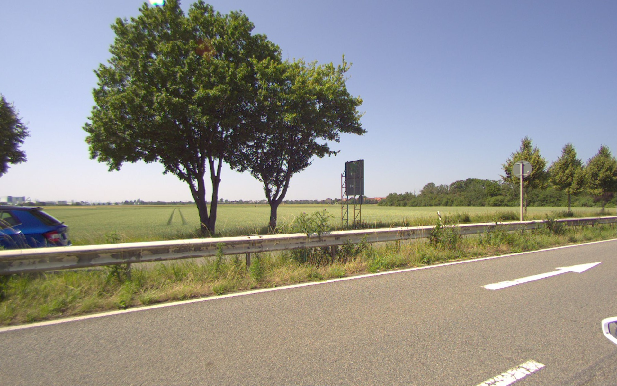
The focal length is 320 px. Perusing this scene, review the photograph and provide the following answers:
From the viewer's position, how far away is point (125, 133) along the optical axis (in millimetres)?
15762

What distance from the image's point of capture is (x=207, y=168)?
1996cm

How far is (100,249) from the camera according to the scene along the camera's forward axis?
15.6 ft

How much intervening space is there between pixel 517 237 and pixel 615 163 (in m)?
60.0

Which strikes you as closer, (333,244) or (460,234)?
(333,244)

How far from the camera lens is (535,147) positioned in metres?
39.5

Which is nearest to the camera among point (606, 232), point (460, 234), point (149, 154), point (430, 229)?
point (430, 229)

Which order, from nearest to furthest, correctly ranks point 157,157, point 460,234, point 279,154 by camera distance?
point 460,234 < point 157,157 < point 279,154

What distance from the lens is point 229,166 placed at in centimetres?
2383

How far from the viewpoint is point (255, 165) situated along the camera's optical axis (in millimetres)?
20047

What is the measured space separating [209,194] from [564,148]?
5107cm

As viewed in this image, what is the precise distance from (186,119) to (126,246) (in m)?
14.9

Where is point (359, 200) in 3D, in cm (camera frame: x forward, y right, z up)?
(2095, 322, -33)

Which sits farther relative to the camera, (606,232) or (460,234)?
(606,232)

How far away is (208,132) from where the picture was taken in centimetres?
1865

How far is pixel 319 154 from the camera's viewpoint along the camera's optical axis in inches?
991

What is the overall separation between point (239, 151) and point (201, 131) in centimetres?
244

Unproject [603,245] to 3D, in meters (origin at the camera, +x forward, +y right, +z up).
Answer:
(9.98, 9.24, -1.52)

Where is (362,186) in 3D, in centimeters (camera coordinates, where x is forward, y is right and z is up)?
(2093, 337, 59)

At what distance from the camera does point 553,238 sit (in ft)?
35.9

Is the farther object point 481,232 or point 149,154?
point 149,154

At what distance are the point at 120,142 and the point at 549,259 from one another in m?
18.4

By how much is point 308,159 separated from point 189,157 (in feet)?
23.9
